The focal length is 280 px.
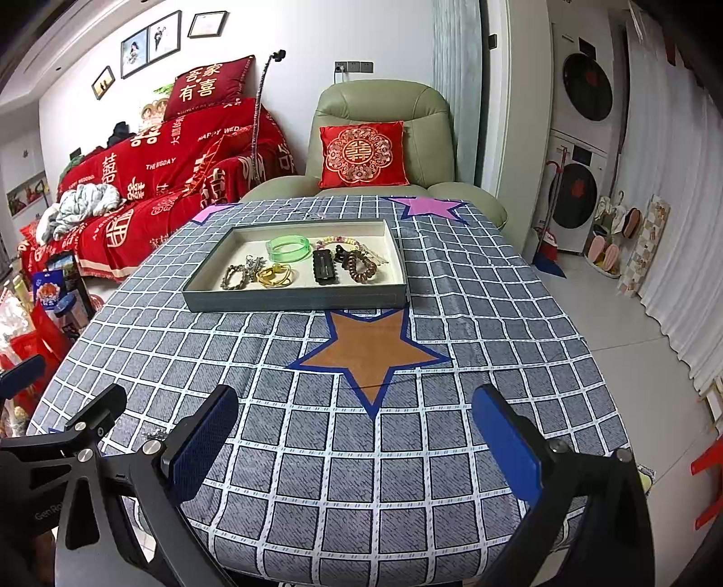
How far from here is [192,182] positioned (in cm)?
114.8

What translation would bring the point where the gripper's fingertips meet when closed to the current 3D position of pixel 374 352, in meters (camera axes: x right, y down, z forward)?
(0.021, 0.010, 0.159)

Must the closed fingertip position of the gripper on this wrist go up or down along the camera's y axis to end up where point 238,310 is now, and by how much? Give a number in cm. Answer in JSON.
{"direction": "up", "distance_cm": 3.3}

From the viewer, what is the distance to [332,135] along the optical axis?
3.849 feet

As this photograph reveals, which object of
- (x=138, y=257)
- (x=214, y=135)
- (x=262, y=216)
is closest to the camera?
(x=262, y=216)

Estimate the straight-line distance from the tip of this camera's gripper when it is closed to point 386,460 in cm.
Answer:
11.2

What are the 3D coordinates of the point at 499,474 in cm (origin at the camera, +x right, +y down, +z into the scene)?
(12.1, 13.8, 17.7)

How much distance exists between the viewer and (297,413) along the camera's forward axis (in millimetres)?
233

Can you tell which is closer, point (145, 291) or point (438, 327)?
point (438, 327)

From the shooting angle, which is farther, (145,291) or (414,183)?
(414,183)

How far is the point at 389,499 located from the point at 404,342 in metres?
0.168

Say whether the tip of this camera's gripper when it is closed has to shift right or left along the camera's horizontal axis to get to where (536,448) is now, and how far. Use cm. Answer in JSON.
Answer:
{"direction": "right", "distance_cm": 5.3}

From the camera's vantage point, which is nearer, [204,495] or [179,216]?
[204,495]

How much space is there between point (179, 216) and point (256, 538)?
1.387 m

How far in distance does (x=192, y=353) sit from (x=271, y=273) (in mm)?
165

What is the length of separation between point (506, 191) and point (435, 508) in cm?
144.6

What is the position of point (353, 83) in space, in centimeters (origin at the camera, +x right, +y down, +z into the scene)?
(-0.2, -126.2, 118.2)

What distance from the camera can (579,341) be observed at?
0.275m

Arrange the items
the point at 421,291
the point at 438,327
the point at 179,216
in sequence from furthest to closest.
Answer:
the point at 179,216
the point at 421,291
the point at 438,327

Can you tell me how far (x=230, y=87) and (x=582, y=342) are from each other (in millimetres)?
2086

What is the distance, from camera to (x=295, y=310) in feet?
1.120

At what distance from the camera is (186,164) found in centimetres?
142.1

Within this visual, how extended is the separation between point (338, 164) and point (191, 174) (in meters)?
1.063

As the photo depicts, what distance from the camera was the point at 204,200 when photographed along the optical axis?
1.046 m

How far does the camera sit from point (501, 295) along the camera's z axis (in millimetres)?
367

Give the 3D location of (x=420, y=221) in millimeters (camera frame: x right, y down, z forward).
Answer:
(142, -186, 566)

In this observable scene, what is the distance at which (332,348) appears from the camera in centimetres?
29.4
